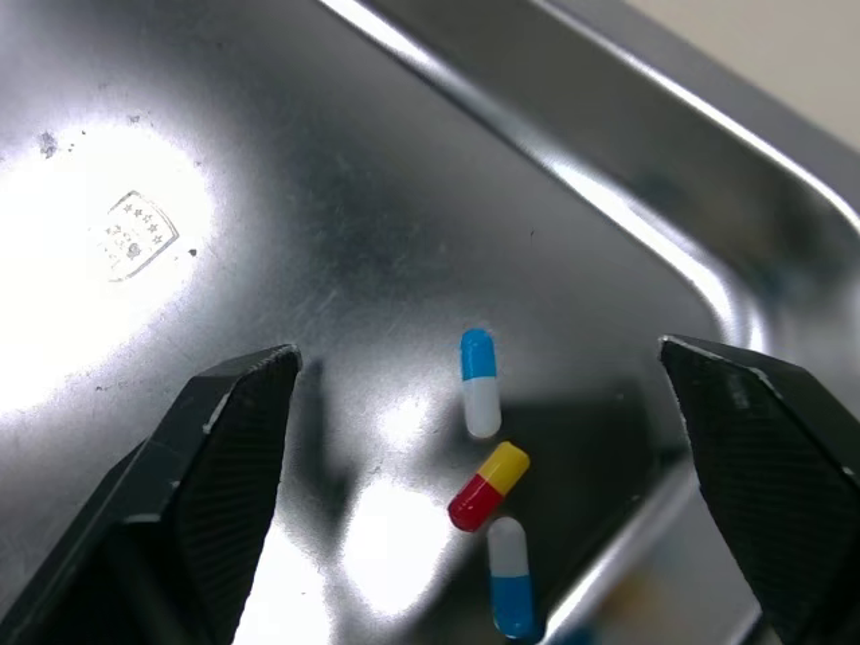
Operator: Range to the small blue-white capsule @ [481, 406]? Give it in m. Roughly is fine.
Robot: 0.11 m
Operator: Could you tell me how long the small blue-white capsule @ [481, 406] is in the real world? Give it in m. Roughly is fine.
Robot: 0.02 m
